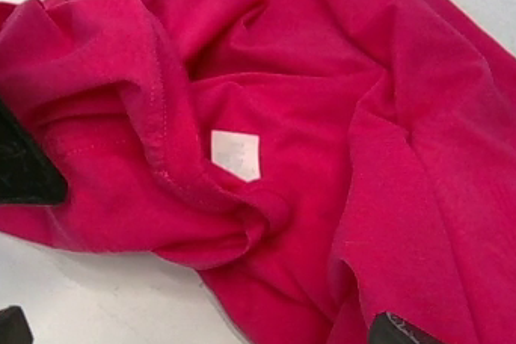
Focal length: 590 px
[request] In 3D, how far are the fingertips from the small white label near [233, 150]? Reply in plain English.
[reply] Distance is 180 mm.
